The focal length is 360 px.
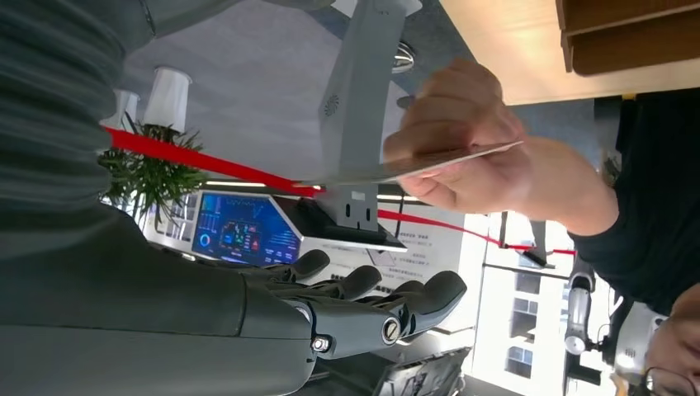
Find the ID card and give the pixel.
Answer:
[412, 167]

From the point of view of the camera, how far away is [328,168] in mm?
1423

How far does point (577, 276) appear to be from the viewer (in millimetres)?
1783

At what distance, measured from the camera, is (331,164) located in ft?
4.625
